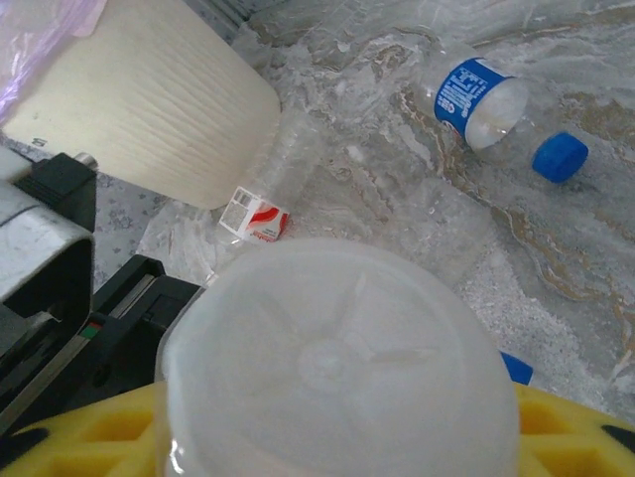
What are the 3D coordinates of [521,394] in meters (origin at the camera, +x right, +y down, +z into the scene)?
(0.039, 0.030, 0.073)

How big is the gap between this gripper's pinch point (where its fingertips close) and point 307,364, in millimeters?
25

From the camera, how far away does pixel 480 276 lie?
0.976 feet

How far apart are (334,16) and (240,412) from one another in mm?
598

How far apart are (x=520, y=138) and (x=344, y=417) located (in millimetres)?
275

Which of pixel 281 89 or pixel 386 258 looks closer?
pixel 386 258

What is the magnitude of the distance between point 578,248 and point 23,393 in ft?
0.994

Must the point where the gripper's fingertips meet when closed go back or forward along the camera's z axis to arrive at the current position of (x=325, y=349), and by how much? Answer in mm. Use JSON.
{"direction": "back", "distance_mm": 20}

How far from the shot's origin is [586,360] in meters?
0.238

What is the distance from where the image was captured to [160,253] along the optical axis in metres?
0.654

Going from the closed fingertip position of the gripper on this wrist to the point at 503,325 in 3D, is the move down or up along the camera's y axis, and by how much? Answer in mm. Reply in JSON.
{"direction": "down", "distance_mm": 26}

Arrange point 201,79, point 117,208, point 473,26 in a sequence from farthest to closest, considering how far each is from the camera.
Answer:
point 117,208 > point 201,79 > point 473,26

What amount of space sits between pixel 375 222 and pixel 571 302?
0.587 ft

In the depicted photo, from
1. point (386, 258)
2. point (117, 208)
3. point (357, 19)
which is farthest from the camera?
point (117, 208)

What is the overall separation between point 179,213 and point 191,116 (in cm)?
24.1

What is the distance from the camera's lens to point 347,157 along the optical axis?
43.6cm

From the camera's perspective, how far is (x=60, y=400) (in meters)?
0.101

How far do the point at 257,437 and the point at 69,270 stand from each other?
5.5cm

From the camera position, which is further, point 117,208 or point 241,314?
point 117,208

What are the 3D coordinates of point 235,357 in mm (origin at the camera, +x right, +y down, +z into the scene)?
(-15, 22, 72)

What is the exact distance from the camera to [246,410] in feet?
0.213

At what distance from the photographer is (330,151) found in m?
0.458

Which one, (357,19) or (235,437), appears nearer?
(235,437)

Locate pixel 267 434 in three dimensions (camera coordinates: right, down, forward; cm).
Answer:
(-0.8, 3.1, 6.2)

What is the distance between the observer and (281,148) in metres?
0.434

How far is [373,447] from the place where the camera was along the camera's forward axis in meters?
0.060

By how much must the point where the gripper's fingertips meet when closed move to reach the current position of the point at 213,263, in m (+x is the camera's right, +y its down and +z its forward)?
(-0.147, -0.001, 0.445)
